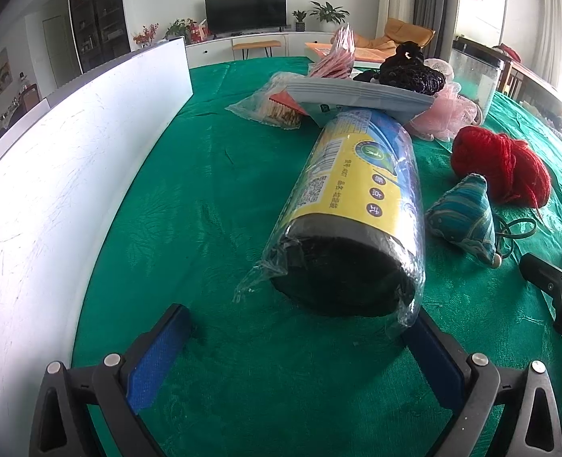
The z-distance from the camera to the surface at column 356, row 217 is 78 mm.
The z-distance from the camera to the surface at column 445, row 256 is 125 mm.
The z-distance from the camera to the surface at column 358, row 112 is 126 mm.
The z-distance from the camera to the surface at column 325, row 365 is 93 mm.
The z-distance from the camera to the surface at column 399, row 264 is 72 mm.
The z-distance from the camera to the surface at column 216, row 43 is 1967 mm.
